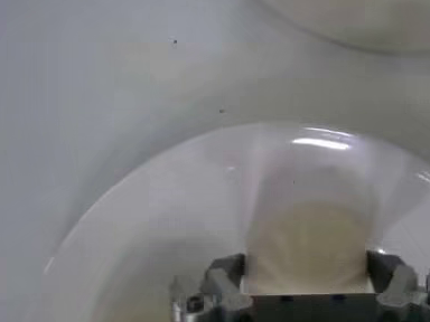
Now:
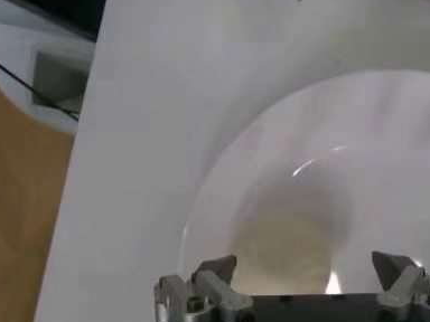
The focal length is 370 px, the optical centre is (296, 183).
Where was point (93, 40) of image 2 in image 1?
hidden
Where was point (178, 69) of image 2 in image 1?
[32, 126]
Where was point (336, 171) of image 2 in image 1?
[222, 242]
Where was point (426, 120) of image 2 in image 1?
[322, 177]
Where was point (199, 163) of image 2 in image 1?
[59, 238]
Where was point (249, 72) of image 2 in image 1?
[118, 126]
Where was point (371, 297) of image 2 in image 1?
on the gripper
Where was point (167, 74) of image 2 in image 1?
[19, 132]
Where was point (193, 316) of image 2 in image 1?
on the gripper
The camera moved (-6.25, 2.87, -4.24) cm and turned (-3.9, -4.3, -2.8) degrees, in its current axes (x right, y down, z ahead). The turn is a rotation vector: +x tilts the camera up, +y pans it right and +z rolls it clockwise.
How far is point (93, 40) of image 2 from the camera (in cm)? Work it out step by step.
Match in image 1: hidden, so can't triangulate
Depth ≈ 81.1 cm
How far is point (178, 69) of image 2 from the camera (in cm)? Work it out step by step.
Match in image 1: (32, 126)
Lens distortion: small
With the camera's turn undone = (32, 126) rotated by (3.9, 4.3, 2.8) degrees = (72, 92)
Parallax in x = 72 - 178 = -106 px
Pixels from centre = 72 - 296 = -224 px
Depth = (focal length * move right - pixels from centre * move ahead) / parallax = (370 * (-6.25) - (-224) * (-4.24)) / (-106) = (-2312.5 - 949.76) / (-106) = -3262.26 / (-106) = 30.8 cm
